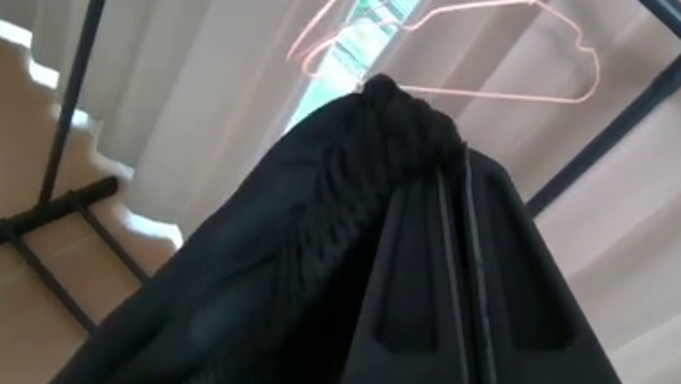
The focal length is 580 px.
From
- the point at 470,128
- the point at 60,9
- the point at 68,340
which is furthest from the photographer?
the point at 60,9

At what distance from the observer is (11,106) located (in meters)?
1.62

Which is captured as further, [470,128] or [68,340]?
[68,340]

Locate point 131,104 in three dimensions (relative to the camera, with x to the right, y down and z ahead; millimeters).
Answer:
(-501, -210, 1473)

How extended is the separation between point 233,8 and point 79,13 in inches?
22.36

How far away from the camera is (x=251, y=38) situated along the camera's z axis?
114.3 centimetres

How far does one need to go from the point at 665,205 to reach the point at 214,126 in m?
0.92

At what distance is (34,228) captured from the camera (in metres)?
1.43

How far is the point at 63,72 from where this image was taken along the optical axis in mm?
1674

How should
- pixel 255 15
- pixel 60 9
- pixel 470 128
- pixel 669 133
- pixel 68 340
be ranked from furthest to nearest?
pixel 60 9 > pixel 68 340 > pixel 255 15 > pixel 470 128 > pixel 669 133

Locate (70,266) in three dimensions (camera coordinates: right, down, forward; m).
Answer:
(-0.617, 0.172, 1.414)

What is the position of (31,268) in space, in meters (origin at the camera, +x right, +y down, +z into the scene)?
(-0.685, 0.170, 1.375)

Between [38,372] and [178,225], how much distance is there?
472 mm

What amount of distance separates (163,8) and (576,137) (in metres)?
0.90

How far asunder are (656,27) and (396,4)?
40.1 cm

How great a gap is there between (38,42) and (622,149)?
1.56 m

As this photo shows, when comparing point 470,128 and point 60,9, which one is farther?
point 60,9

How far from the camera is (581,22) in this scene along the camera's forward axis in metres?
0.73

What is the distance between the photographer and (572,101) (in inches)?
31.40

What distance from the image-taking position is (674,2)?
486mm

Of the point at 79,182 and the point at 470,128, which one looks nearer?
the point at 470,128

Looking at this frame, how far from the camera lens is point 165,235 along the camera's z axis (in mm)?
1576

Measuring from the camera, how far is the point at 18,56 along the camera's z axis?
174.5 cm
